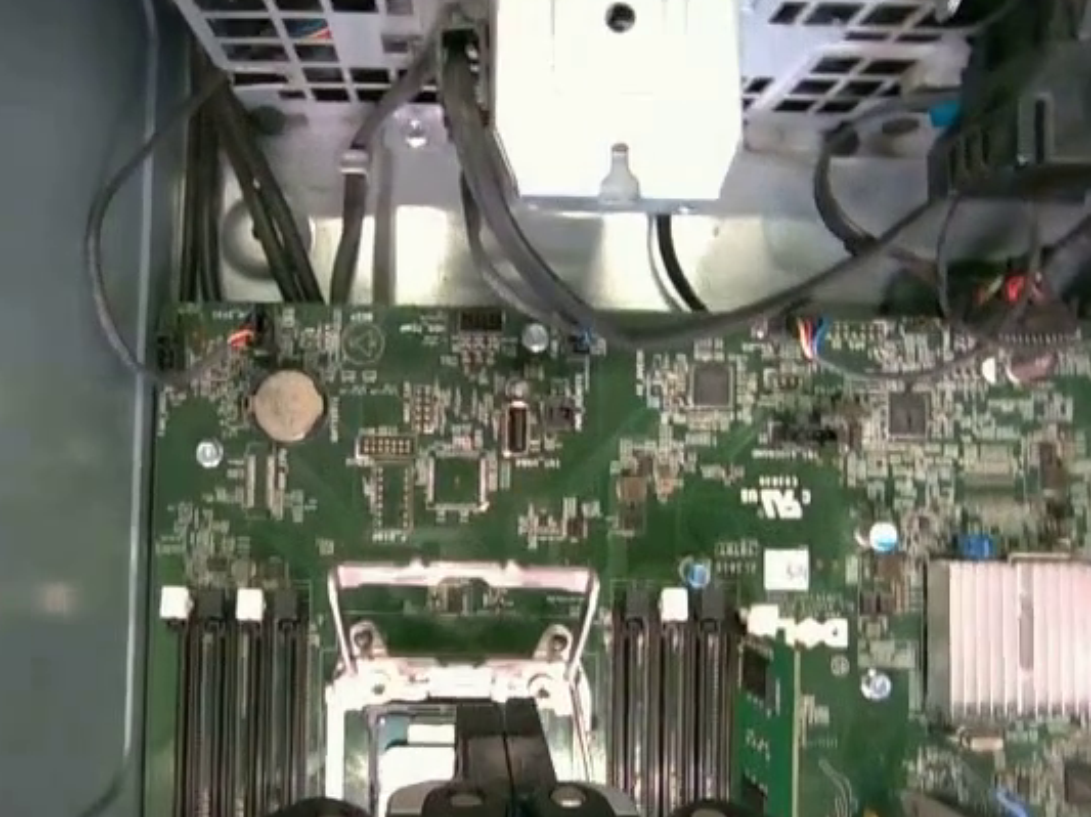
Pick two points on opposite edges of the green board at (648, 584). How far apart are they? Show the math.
Actual size: about 22.5 cm
Opposite edges: (152, 584), (926, 584)
Size in the image = 926 - 152 = 774 px
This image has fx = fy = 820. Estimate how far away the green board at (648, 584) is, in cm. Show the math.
Depth = focal length * actual size / size in the image = 820 * 22.5 / 774 = 23.8 cm
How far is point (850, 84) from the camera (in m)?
0.23
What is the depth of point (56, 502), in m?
0.18
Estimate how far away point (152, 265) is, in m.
0.24
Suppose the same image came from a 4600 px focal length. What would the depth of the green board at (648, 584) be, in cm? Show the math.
Depth = focal length * actual size / size in the image = 4600 * 22.5 / 774 = 133.7 cm
